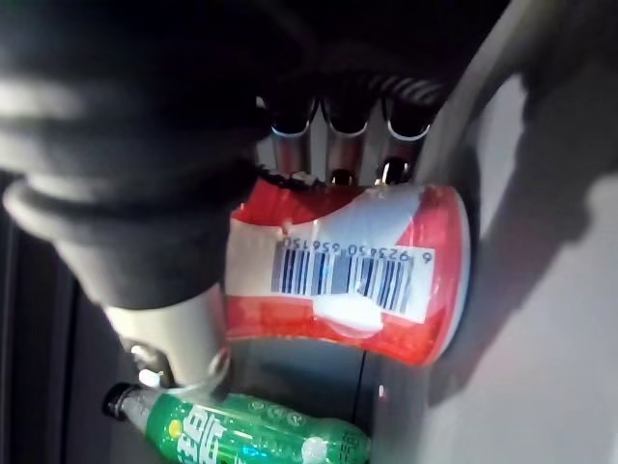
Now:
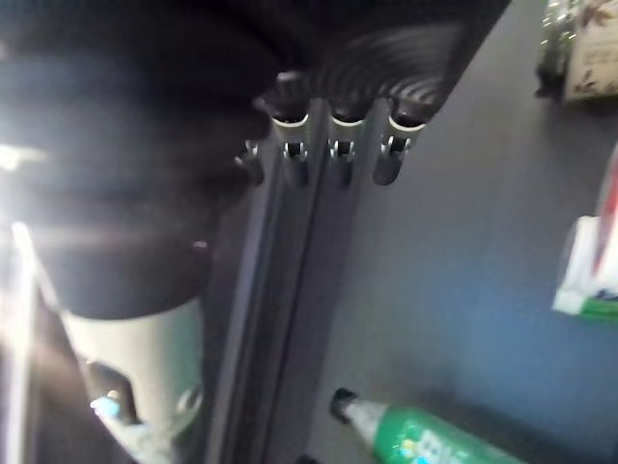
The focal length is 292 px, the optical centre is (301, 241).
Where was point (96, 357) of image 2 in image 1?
on the gripper
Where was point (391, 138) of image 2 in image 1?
on the gripper
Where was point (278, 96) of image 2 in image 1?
on the gripper
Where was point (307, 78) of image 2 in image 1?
on the gripper
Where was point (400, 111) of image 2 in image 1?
on the gripper
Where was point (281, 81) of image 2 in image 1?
on the gripper
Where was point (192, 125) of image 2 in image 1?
on the gripper
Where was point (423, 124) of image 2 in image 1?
on the gripper
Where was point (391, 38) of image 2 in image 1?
on the gripper
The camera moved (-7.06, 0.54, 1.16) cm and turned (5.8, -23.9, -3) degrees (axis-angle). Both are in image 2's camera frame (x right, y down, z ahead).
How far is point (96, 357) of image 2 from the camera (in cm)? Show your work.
Same point in image 1: it moves with the camera, so can't triangulate
Estimated depth ~ 6.8 cm
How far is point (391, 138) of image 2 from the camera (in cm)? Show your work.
Same point in image 1: it moves with the camera, so can't triangulate
Estimated depth ~ 13.6 cm
